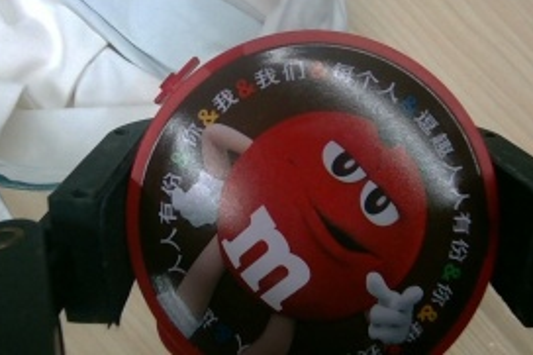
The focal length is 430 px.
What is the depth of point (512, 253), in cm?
7.2
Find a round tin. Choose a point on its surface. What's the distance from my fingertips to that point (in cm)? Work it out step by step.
Where the fingertips would meet: pixel (293, 144), depth: about 11.2 cm
Round tin: pixel (312, 199), depth: about 6.8 cm
Forward = object depth - fingertip depth = 6.8 - 11.2 = -4.4 cm
Right of the fingertips: about 0.0 cm
Down from the fingertips: about 0.6 cm
Straight-line distance = sqrt(forward^2 + right^2 + down^2) = sqrt((-4.4)^2 + 0.0^2 + 0.6^2) = 4.4 cm
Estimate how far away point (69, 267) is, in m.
0.066
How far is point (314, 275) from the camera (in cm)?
6.9
